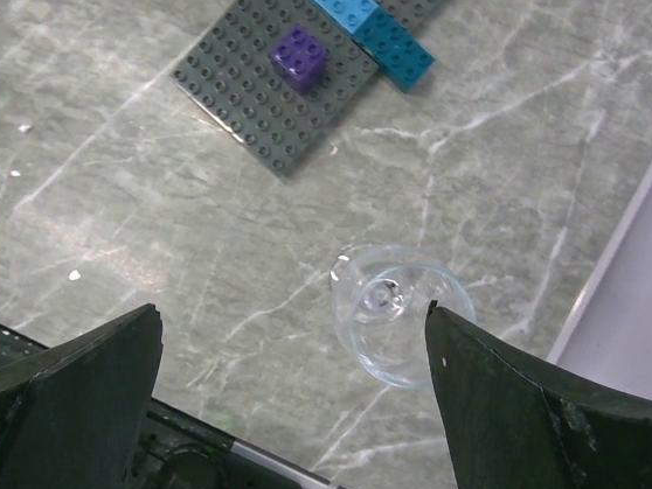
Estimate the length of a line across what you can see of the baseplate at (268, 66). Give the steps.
True size ≈ 12.8 cm
Endpoints: (218, 20), (329, 122)
Size in the image = √((329 - 218)² + (122 - 20)²) = 151 px
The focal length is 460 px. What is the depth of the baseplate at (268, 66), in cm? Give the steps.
Depth = focal length · true size / size in the image = 460 · 12.8 / 151 = 39.0 cm
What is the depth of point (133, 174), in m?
0.414
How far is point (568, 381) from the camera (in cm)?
8.5
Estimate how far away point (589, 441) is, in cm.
6.1
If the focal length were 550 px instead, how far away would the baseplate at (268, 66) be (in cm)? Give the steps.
Depth = focal length · true size / size in the image = 550 · 12.8 / 151 = 46.6 cm
